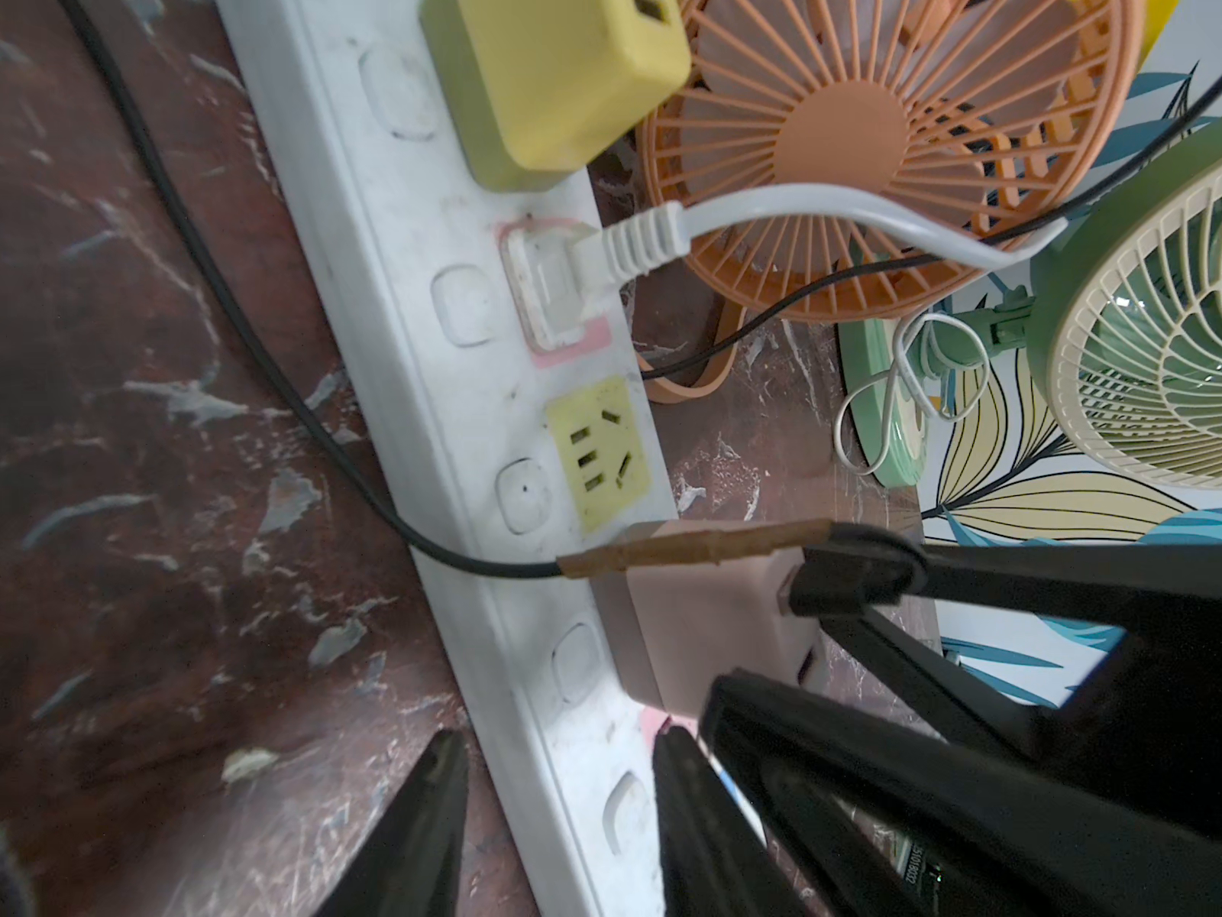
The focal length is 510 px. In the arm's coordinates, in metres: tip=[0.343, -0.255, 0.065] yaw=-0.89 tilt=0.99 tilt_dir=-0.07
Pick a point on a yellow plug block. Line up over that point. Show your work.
Yellow plug block: at (553, 71)
Spot straight below the gripper: (417, 700)
Error right in the picture ≈ -0.016 m, ignoring height (the point only appears right of the landing spot because of the viewpoint)
Error up in the picture ≈ 0.116 m
Picture right, in the arm's axes = (cos(yaw), sin(yaw)) = (cos(-0.89), sin(-0.89)) = (0.629, -0.777)
Picture up, in the arm's axes = (-sin(yaw), cos(yaw)) = (0.777, 0.629)
Move = error right × picture right + error up × picture up = -0.016 × (0.629, -0.777) + 0.116 × (0.777, 0.629) = (0.080, 0.085) m
Goal = tip + move = (0.343, -0.255) + (0.080, 0.085) = (0.423, -0.170) m
Distance to move = √(0.080² + 0.085²) = 0.117 m
Lined up before moving (within 0.02 m)? 0.117 ≥ 0.02, so no
